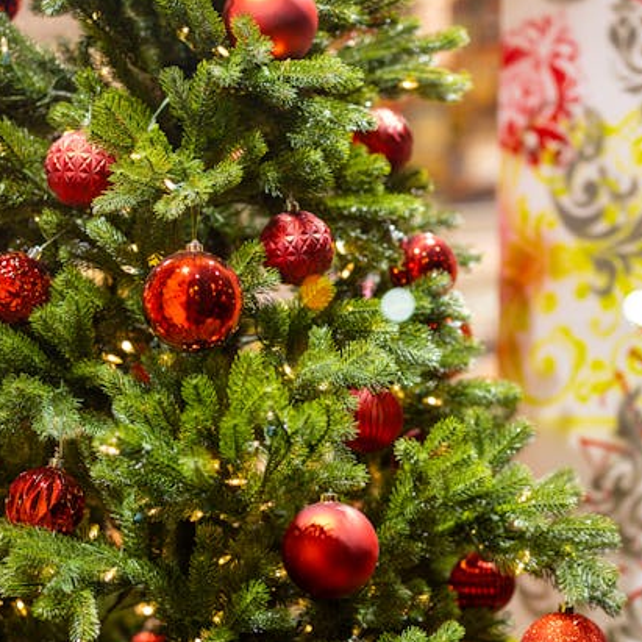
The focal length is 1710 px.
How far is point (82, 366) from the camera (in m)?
1.479
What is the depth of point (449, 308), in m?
1.623
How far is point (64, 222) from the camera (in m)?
1.538
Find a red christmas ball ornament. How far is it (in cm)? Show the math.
Pixel: (192, 300)
Endpoints: (183, 250), (203, 349)
Apparent size = √((203 - 183)² + (349 - 250)²) = 101 px
Physical size ≈ 8.2 cm
Depth = focal length × physical size / apparent size = 1710 × 8.2 / 101 = 138.8 cm
